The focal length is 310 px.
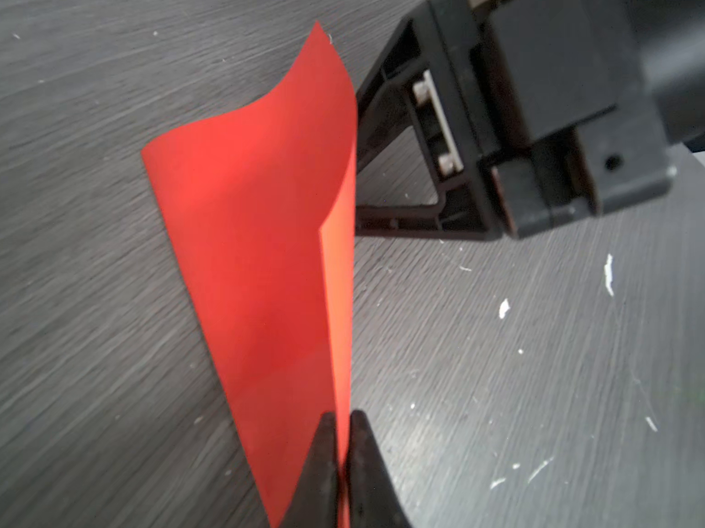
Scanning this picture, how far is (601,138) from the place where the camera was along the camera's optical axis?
63 millimetres

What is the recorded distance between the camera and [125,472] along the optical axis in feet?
0.309

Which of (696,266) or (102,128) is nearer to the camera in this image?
(102,128)

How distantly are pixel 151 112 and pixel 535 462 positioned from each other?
238 mm

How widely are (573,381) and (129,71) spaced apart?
0.277m

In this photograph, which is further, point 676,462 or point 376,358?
point 676,462

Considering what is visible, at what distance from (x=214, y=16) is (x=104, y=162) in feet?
0.350

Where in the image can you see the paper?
(262,231)

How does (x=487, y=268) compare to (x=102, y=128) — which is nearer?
(x=102, y=128)

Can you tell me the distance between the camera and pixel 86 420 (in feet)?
0.309

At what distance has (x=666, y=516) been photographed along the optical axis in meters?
0.174

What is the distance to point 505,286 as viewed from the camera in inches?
7.27

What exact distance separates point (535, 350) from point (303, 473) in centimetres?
15.7

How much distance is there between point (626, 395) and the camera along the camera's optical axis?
0.193 m

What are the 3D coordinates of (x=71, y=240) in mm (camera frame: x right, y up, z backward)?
(-103, 8, -107)

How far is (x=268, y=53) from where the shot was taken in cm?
17.4

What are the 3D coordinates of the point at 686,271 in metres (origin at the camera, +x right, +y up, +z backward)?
(0.286, -0.006, -0.274)

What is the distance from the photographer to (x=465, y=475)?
137 millimetres
